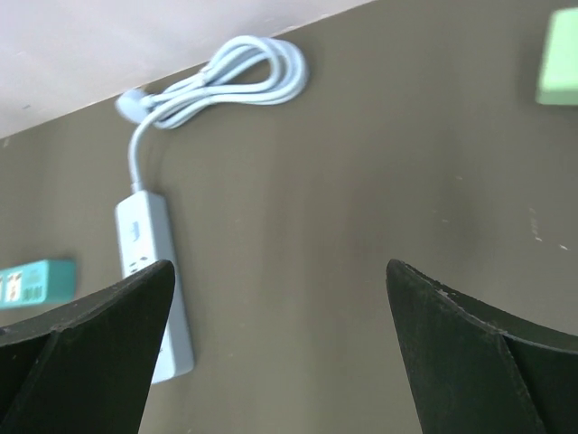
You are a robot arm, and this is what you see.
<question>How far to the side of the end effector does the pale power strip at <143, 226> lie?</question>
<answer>left by 13.1 cm</answer>
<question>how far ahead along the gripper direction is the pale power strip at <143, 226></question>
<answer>12.6 cm</answer>
